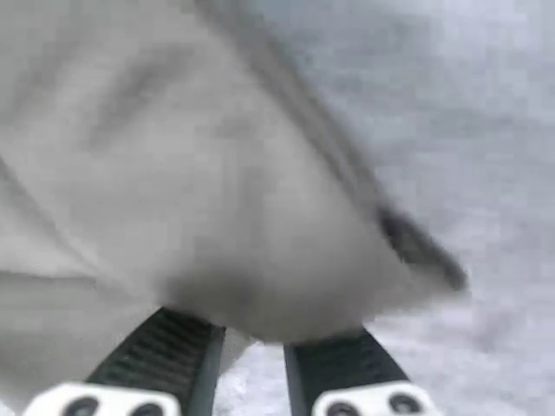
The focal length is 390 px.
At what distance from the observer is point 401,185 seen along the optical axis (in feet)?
0.316

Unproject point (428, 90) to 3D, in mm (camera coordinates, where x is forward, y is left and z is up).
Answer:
(83, -30, 25)

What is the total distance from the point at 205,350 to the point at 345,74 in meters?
0.069

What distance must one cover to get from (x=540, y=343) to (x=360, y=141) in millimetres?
94

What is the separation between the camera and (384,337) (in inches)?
5.04

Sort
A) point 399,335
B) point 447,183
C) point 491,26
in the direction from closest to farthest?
1. point 491,26
2. point 447,183
3. point 399,335

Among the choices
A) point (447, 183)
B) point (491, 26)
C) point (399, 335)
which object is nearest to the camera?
point (491, 26)

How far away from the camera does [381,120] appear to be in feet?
0.286

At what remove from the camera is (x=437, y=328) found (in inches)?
4.87

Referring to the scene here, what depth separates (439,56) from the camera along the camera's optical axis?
0.259 feet

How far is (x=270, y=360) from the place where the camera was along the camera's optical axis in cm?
13.9

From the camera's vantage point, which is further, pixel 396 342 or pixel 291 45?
pixel 396 342

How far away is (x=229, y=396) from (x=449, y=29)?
5.58 inches

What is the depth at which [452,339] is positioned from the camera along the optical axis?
4.97 inches

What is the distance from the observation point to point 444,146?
0.293ft

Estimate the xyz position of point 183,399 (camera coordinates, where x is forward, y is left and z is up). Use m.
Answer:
(0.077, 0.020, -0.037)

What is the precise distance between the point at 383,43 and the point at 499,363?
0.113m

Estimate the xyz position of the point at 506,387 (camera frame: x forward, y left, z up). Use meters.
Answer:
(0.139, -0.078, -0.064)

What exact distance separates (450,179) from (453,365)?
74 mm

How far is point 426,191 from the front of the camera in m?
0.097

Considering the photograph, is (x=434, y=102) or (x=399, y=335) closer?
(x=434, y=102)
